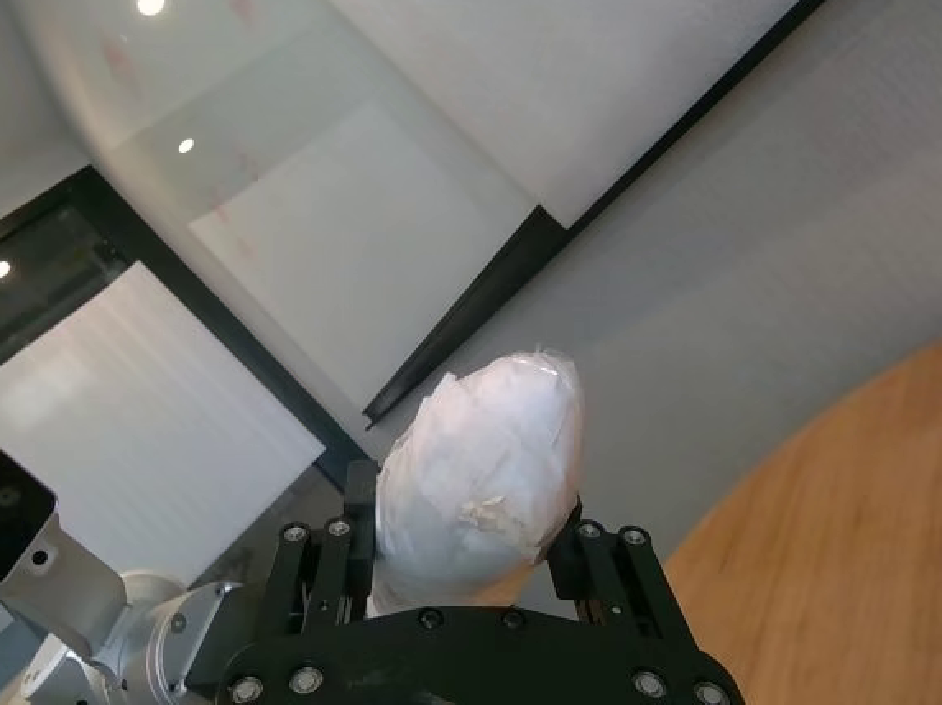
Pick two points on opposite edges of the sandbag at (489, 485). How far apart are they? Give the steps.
Actual span: about 4.6 cm
Endpoints: (376, 478), (580, 491)
Apparent span = sqrt((580 - 376)^2 + (491 - 478)^2) = 204 px
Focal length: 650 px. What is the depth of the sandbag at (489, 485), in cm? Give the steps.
Depth = focal length * actual span / apparent span = 650 * 4.6 / 204 = 14.7 cm
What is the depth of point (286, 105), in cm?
102.1
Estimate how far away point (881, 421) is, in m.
0.455
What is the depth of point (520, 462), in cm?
13.4
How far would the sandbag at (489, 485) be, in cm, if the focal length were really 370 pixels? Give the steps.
Depth = focal length * actual span / apparent span = 370 * 4.6 / 204 = 8.3 cm
